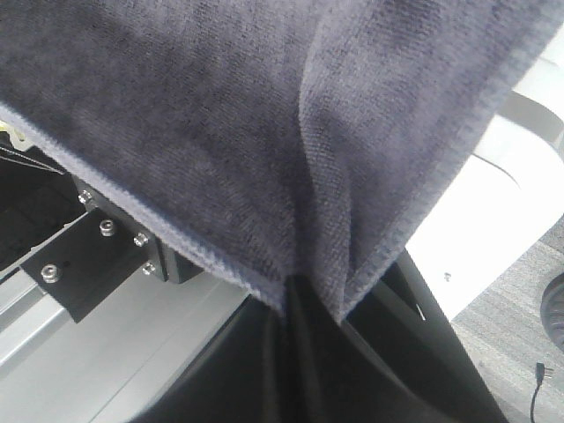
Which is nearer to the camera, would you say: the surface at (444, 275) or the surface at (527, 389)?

The surface at (444, 275)

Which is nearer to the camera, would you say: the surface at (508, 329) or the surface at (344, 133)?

The surface at (344, 133)

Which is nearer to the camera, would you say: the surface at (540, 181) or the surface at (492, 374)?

The surface at (540, 181)

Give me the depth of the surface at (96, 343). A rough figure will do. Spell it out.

Thirty-three centimetres

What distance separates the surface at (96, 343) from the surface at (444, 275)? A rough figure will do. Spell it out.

Thirty-three centimetres

